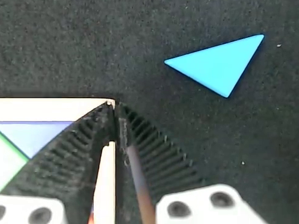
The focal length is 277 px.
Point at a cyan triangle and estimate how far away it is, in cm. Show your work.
Position in the image: (219, 63)
Edges: (213, 46), (227, 97)
Size in the image = sqrt((227 - 213)^2 + (97 - 46)^2) = 53 px
Physical size: about 2.6 cm
Depth = focal length * physical size / size in the image = 277 * 2.6 / 53 = 13.6 cm
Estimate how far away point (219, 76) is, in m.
0.136
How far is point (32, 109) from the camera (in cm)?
13.8
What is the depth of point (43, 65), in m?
0.142
